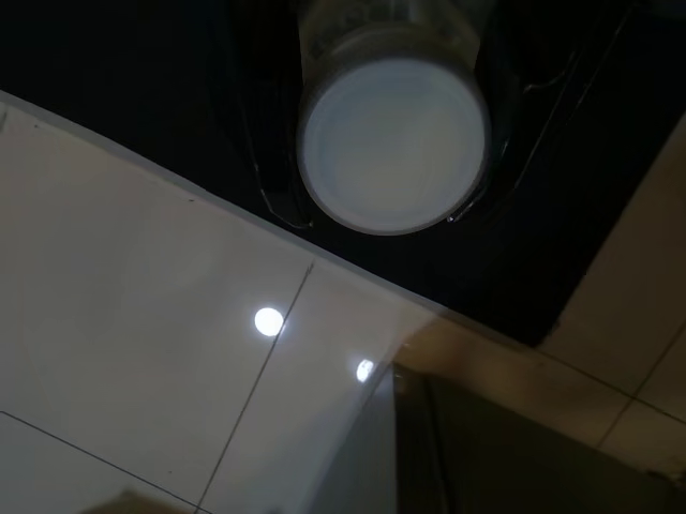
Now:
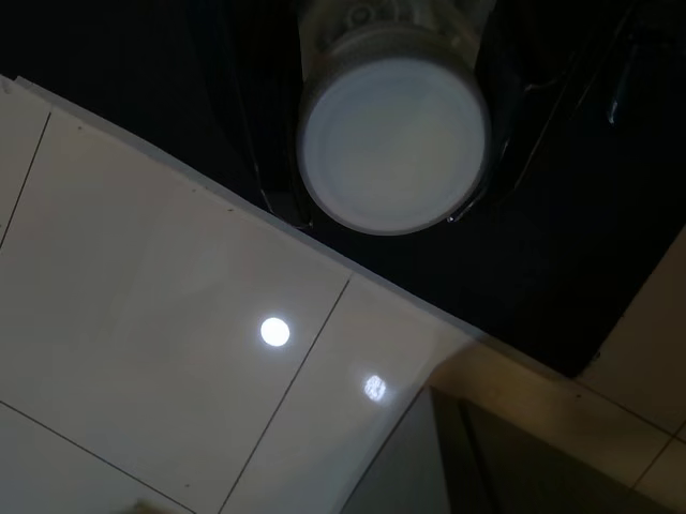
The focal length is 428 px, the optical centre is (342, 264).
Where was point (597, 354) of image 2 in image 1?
[557, 324]
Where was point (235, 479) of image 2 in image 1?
[216, 463]
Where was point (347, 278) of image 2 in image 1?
[311, 263]
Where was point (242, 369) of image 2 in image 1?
[215, 357]
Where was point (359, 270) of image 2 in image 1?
[322, 254]
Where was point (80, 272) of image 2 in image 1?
[51, 270]
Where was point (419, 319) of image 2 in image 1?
[383, 299]
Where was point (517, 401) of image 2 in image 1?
[482, 372]
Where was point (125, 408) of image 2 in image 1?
[105, 401]
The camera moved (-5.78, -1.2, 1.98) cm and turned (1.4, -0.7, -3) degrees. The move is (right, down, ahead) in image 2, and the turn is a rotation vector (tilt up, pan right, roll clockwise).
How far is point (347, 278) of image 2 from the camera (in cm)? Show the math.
Same point in image 1: (311, 263)
Lens distortion: small
With the camera's turn undone = (311, 263) rotated by (-1.4, 0.7, 3) degrees = (316, 272)
Parallax in x = 316 - 347 = -31 px
Pixels from centre = 316 - 342 = -26 px
Depth = (focal length * move right - pixels from centre * move ahead) / parallax = (428 * (-5.78) - (-26) * 1.98) / (-31) = (-2473.84 - (-51.48)) / (-31) = -2422.36 / (-31) = 78.1 cm
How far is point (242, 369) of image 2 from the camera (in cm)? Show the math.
Same point in image 1: (215, 357)
Lens distortion: small
With the camera's turn undone = (215, 357) rotated by (-1.4, 0.7, 3) degrees = (215, 361)
Parallax in x = 215 - 242 = -27 px
Pixels from centre = 215 - 342 = -127 px
Depth = (focal length * move right - pixels from centre * move ahead) / parallax = (428 * (-5.78) - (-127) * 1.98) / (-27) = (-2473.84 - (-251.46)) / (-27) = -2222.38 / (-27) = 82.3 cm
